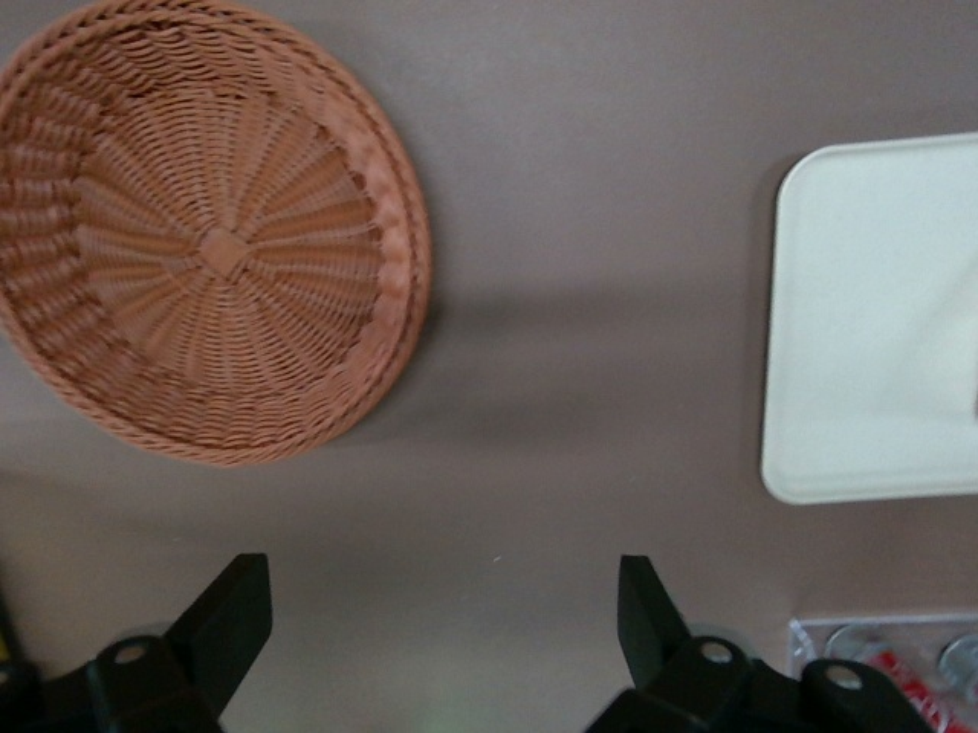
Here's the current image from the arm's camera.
Tell the distance of the fingers tips to the basket located at <214, 245>. (Unit: centimeters) Tell me briefly. Answer: Around 33.9 centimetres to the basket located at <214, 245>.
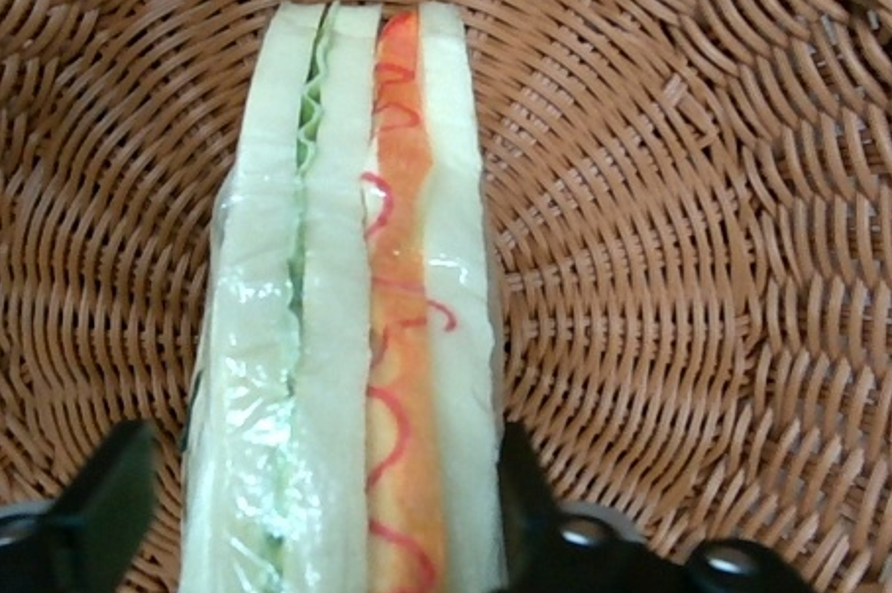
Tell the distance of the fingers tips to the basket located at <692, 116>. (Unit: centimeters) Tell me briefly. Answer: Around 12.9 centimetres to the basket.
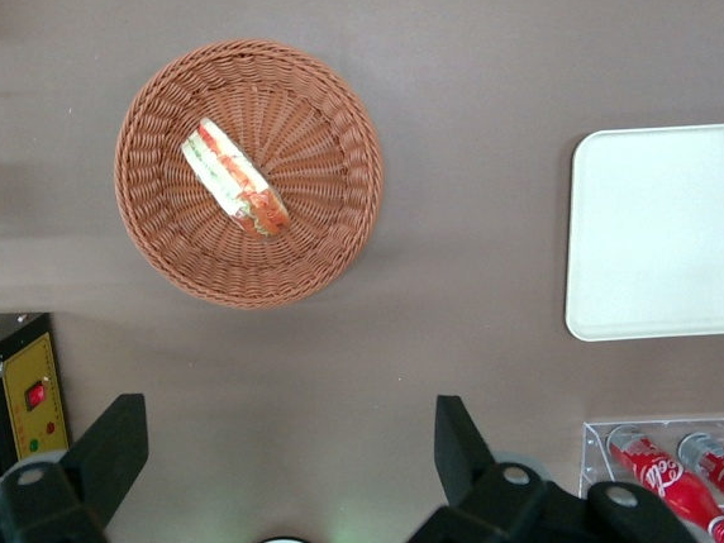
Tell the distance of the fingers tips to the sandwich. (Unit: centimeters) Tell me briefly. Answer: Around 35.6 centimetres to the sandwich.
